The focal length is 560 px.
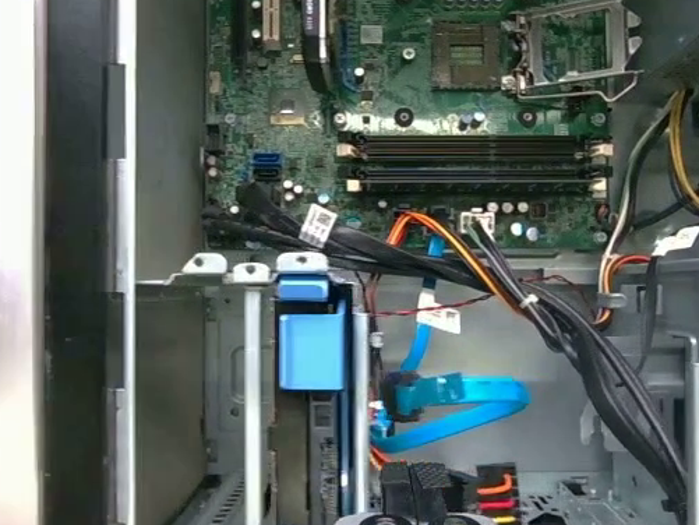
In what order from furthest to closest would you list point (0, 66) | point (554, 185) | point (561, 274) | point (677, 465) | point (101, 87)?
1. point (0, 66)
2. point (561, 274)
3. point (554, 185)
4. point (677, 465)
5. point (101, 87)

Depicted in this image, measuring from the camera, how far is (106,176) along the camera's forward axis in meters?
0.185

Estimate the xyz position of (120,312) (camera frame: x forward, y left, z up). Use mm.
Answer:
(185, 75, -16)

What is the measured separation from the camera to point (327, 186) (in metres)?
0.336

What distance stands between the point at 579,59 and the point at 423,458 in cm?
26.4

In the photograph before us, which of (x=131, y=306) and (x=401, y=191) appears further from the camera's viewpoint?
(x=401, y=191)

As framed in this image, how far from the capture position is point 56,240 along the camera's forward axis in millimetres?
181

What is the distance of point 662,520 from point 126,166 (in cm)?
30.1

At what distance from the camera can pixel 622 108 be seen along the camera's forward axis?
341 mm

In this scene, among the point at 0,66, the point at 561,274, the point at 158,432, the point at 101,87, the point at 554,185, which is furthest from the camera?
the point at 0,66

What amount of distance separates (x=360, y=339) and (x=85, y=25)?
139 mm

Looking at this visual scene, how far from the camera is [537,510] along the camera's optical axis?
1.012 feet

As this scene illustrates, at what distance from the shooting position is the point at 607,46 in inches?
12.66

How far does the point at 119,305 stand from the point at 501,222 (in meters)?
0.223

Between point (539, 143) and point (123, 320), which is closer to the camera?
point (123, 320)

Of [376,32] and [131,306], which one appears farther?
[376,32]

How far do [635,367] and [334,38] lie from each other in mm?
222

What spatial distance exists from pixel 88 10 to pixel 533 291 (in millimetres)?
225

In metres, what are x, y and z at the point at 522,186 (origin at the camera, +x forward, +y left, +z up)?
(0.315, -0.100, 0.044)

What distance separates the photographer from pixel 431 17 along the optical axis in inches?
13.33

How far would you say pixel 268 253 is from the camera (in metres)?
0.344

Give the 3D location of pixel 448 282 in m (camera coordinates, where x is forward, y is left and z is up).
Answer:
(0.298, -0.054, -0.011)

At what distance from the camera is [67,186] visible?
0.182 meters
